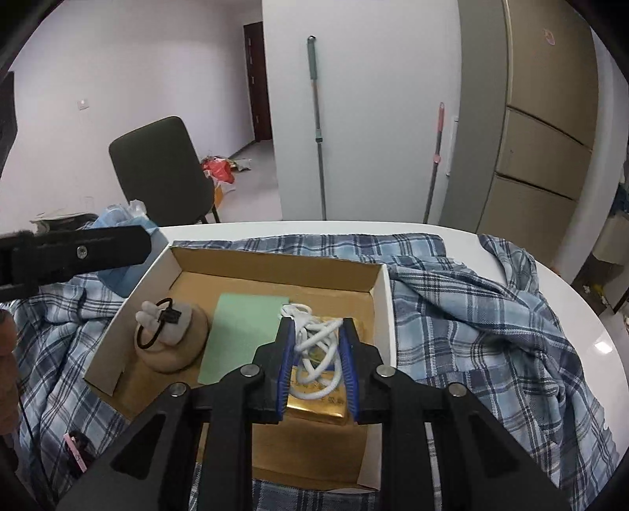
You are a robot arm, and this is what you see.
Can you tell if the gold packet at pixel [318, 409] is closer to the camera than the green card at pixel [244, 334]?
Yes.

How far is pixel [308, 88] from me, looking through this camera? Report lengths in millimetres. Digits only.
937

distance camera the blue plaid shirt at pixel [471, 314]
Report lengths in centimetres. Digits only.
17.4

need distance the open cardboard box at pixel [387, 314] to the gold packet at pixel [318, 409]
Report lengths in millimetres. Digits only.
83

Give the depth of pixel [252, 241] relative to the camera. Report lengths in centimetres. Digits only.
31.3

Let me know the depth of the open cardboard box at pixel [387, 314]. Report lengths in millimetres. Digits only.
169

